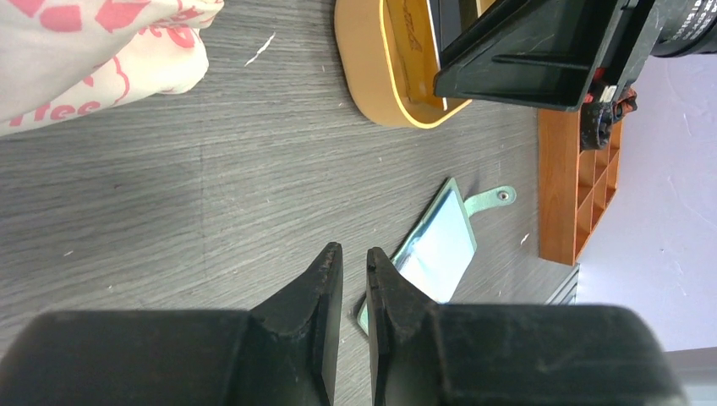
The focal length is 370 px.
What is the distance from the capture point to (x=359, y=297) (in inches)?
10.91

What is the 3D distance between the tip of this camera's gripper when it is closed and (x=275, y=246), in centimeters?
8.0

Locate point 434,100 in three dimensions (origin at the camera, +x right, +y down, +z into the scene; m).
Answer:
(0.052, -0.071, 0.248)

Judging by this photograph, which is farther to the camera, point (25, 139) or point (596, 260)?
point (596, 260)

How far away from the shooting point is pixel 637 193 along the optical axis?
66.1 centimetres

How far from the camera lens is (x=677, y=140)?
602mm

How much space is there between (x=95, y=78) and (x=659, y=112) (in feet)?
2.55

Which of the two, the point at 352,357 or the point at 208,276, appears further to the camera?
the point at 352,357

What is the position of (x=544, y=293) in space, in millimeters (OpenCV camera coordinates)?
(324, 152, 630)

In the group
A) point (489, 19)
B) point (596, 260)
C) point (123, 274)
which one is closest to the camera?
point (123, 274)

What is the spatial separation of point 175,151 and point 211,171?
0.064ft

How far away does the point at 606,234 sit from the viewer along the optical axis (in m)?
0.72

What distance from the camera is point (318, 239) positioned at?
23.8 centimetres

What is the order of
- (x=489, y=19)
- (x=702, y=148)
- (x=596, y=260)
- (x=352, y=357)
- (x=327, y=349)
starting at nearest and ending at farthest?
1. (x=327, y=349)
2. (x=489, y=19)
3. (x=352, y=357)
4. (x=702, y=148)
5. (x=596, y=260)

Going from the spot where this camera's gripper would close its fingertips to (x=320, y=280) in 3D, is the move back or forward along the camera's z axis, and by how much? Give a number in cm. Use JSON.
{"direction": "back", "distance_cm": 4.9}

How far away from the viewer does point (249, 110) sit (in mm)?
190

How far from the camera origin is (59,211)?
0.461 ft

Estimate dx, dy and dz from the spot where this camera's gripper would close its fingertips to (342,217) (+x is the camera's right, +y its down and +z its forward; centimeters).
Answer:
(-0.8, -0.9, 10.1)

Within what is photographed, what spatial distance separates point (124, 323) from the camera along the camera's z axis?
3.3 cm

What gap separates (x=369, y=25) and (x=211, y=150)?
10.6cm

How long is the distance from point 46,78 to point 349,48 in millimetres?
151

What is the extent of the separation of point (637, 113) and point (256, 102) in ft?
2.30

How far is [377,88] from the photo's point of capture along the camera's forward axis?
0.21 meters

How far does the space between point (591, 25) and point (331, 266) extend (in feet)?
0.59

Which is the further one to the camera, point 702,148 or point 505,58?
point 702,148

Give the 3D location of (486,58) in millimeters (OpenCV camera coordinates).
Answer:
(70, -80, 199)

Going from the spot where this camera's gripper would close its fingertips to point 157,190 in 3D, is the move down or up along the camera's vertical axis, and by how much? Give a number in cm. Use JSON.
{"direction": "up", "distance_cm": 2.4}
